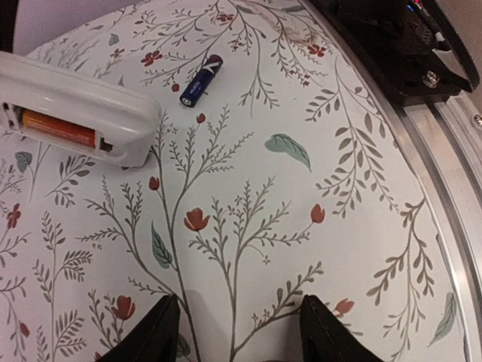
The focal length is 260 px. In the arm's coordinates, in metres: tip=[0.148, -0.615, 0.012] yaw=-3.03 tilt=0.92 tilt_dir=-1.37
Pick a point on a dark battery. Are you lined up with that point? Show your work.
Dark battery: at (190, 97)
Where the gripper would land, going straight down: (241, 309)
Error right in the picture ≈ -0.030 m
Error up in the picture ≈ 0.114 m
Picture right, in the arm's axes = (cos(yaw), sin(yaw)) = (cos(-3.03), sin(-3.03)) = (-0.994, -0.111)
Picture up, in the arm's axes = (-sin(yaw), cos(yaw)) = (0.111, -0.994)
Move = error right × picture right + error up × picture up = -0.030 × (-0.994, -0.111) + 0.114 × (0.111, -0.994) = (0.042, -0.110) m
Target = tip + move = (0.148, -0.615) + (0.042, -0.110) = (0.190, -0.725) m
Distance to move = √(0.042² + (-0.110)²) = 0.118 m
Lined up (within 0.02 m)? 0.118 ≥ 0.02, so no
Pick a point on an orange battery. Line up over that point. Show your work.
Orange battery: at (80, 135)
Where the gripper would land, going straight down: (241, 309)
Error right in the picture ≈ -0.069 m
Error up in the picture ≈ 0.067 m
Picture right, in the arm's axes = (cos(yaw), sin(yaw)) = (cos(-3.03), sin(-3.03)) = (-0.994, -0.111)
Picture up, in the arm's axes = (-sin(yaw), cos(yaw)) = (0.111, -0.994)
Move = error right × picture right + error up × picture up = -0.069 × (-0.994, -0.111) + 0.067 × (0.111, -0.994) = (0.076, -0.059) m
Target = tip + move = (0.148, -0.615) + (0.076, -0.059) = (0.224, -0.674) m
Distance to move = √(0.076² + (-0.059)²) = 0.096 m
Lined up to begin with (within 0.02 m)? 0.096 ≥ 0.02, so no
